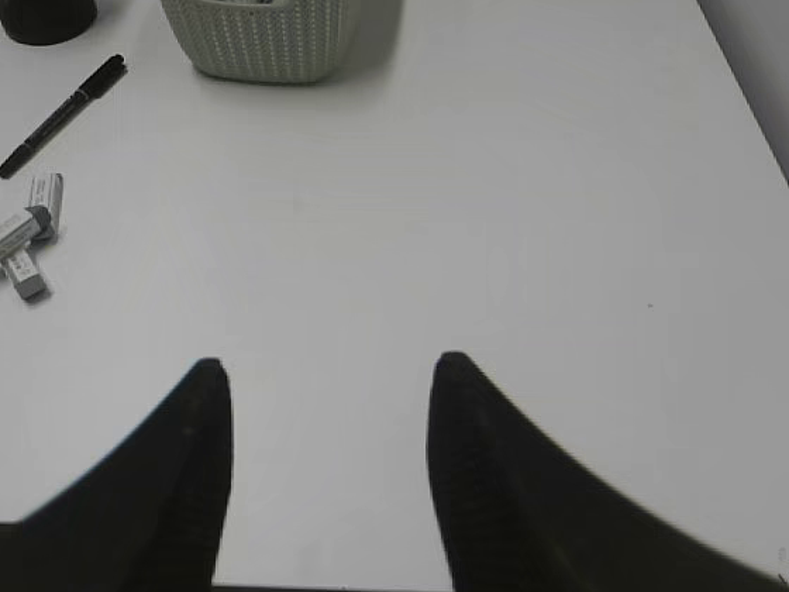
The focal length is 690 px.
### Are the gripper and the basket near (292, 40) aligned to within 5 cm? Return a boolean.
True

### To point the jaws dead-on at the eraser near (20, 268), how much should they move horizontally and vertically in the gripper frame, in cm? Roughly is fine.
Left 18 cm and down 10 cm

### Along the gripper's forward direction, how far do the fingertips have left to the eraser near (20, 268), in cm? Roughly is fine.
29 cm

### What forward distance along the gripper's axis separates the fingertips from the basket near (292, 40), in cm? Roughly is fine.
41 cm

